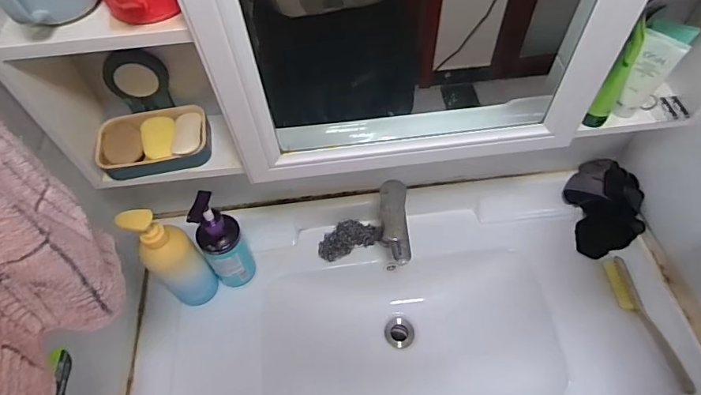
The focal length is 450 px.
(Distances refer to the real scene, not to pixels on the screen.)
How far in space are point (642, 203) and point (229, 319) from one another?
2.521 ft

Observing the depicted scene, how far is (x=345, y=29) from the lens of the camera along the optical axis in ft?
2.985

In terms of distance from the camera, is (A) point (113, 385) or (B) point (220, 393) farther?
(B) point (220, 393)

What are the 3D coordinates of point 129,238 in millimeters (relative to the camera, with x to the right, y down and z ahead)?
(-354, 66, 713)

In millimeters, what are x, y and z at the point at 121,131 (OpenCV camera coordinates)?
(-296, -85, 576)

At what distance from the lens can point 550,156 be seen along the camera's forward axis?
0.891m

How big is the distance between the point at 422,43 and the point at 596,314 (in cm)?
145.6

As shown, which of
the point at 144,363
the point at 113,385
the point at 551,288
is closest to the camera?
the point at 113,385

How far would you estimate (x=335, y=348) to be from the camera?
0.798 meters

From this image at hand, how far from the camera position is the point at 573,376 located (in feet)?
2.358

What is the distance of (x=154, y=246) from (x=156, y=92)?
21.4 centimetres

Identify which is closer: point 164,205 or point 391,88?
point 164,205

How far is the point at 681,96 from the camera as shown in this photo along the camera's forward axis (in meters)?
0.615

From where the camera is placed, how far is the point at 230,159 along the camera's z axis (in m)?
0.569

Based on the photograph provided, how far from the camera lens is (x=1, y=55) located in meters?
0.415

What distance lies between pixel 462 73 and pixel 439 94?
0.144m

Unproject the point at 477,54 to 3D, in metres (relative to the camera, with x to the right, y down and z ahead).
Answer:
(0.584, -0.657, 2.057)

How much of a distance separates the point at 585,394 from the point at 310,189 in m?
0.567

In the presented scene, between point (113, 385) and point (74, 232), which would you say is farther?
point (113, 385)

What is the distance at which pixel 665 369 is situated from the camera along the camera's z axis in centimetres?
69.8

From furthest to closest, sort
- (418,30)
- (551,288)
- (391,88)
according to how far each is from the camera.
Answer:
(418,30) > (391,88) > (551,288)

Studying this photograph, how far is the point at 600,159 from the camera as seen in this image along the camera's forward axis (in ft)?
2.835

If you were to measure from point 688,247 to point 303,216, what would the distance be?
656 millimetres
